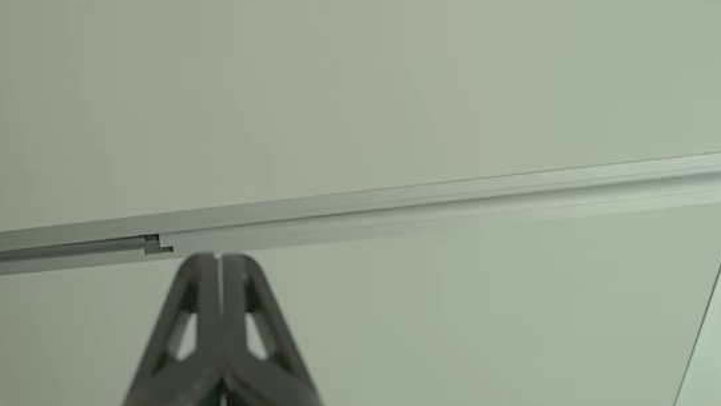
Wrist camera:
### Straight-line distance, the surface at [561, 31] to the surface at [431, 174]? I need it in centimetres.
Estimated: 20.5 cm.

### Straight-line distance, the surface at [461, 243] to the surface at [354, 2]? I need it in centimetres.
Estimated: 35.2 cm.

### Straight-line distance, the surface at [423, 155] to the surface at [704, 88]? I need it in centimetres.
Estimated: 33.8 cm.

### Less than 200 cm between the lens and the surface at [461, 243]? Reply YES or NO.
YES

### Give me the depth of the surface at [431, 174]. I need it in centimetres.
The surface at [431, 174] sits about 81.0 cm away.

